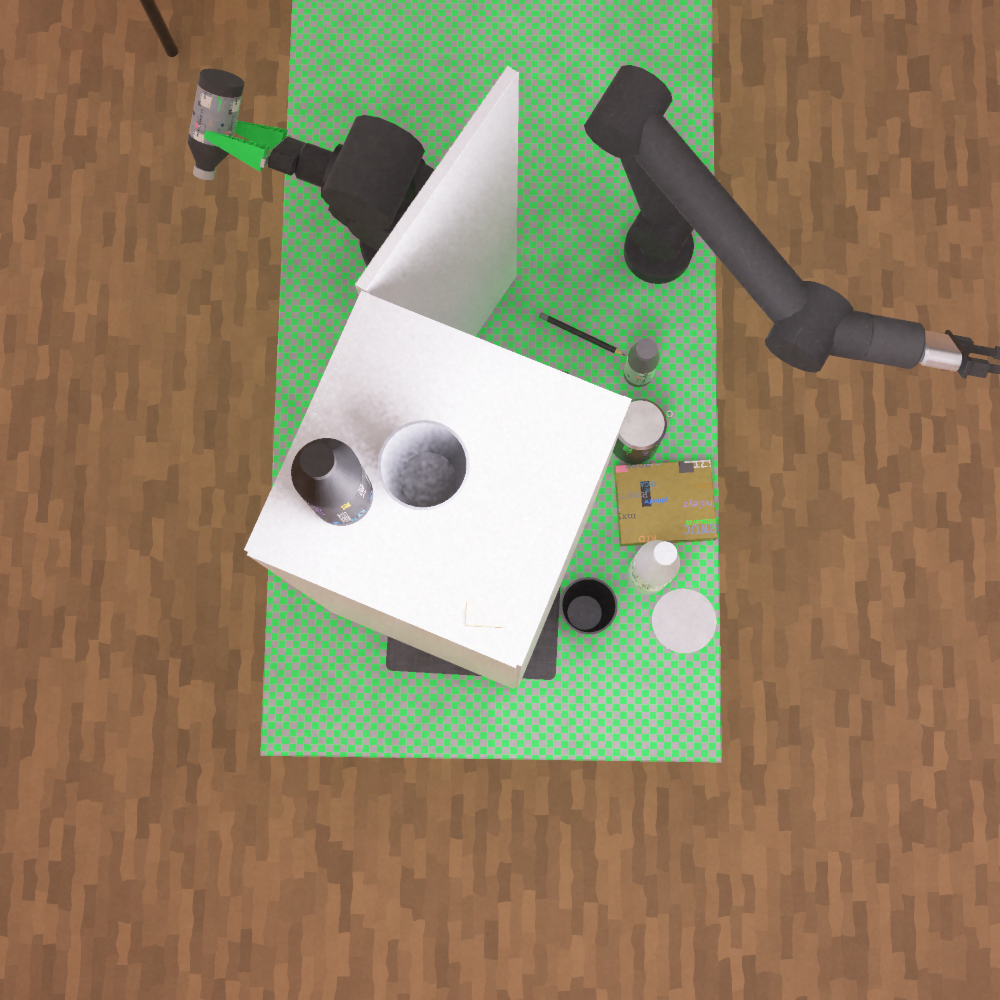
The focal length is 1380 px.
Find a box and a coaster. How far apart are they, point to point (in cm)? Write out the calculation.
Box: at (665, 502), depth ~ 199.2 cm
Coaster: at (684, 621), depth ~ 198.7 cm
Difference in the image plane ~ 17.3 cm
Depth difference = 199.2 - 198.7 = 0.5 cm
Total distance = sqrt(difference in the image plane**2 + depth difference**2) = sqrt(17.3**2 + 0.5**2) = 17.3 cm
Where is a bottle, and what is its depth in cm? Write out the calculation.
Pixel: (213, 118)
Edges: (203, 179), (223, 71)
Size in the image = sqrt((223 - 203)**2 + (179 - 71)**2) = 110 px
Actual size ~ 15.3 cm
Distance from the camera = focal length * actual size / size in the image = 1380 * 15.3 / 110 = 191.9 cm
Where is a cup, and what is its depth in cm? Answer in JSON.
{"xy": [588, 605], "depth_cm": 199.2}
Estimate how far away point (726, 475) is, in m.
2.883
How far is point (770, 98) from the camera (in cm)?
302.2
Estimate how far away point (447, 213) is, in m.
1.507
